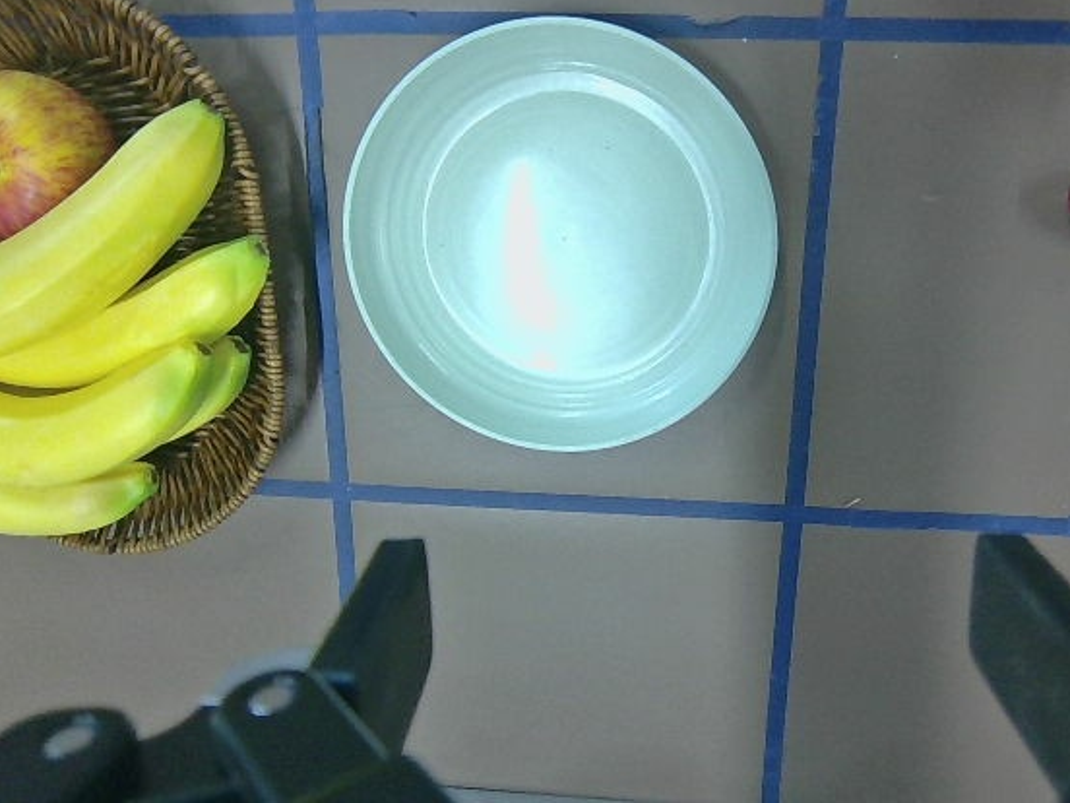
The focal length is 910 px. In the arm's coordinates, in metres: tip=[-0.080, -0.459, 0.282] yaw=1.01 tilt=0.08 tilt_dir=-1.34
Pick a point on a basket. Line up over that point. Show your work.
Basket: at (68, 28)
Where the gripper would land: (705, 264)
Gap right in the picture: about -0.286 m
Gap up in the picture: about 0.111 m
Picture right, in the arm's axes = (cos(yaw), sin(yaw)) = (cos(1.01), sin(1.01)) = (0.532, 0.847)
Picture up, in the arm's axes = (-sin(yaw), cos(yaw)) = (-0.847, 0.532)
Move = gap right * picture right + gap up * picture up = -0.286 * (0.532, 0.847) + 0.111 * (-0.847, 0.532) = (-0.246, -0.183) m
New position = tip + move = (-0.080, -0.459) + (-0.246, -0.183) = (-0.326, -0.642) m
Length of the move = sqrt((-0.246)^2 + (-0.183)^2) = 0.307 m
Lined up before the move (within 0.02 m)? 0.307 >= 0.02, so no
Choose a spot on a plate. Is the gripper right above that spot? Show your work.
Plate: at (561, 225)
Where the gripper would land: (705, 264)
Gap right in the picture: about -0.067 m
Gap up in the picture: about 0.018 m
Picture right, in the arm's axes = (cos(yaw), sin(yaw)) = (cos(1.01), sin(1.01)) = (0.532, 0.847)
Picture up, in the arm's axes = (-sin(yaw), cos(yaw)) = (-0.847, 0.532)
Move = gap right * picture right + gap up * picture up = -0.067 * (0.532, 0.847) + 0.018 * (-0.847, 0.532) = (-0.051, -0.047) m
New position = tip + move = (-0.080, -0.459) + (-0.051, -0.047) = (-0.131, -0.506) m
Length of the move = sqrt((-0.051)^2 + (-0.047)^2) = 0.069 m
Lined up (within 0.02 m)? 0.069 >= 0.02, so no
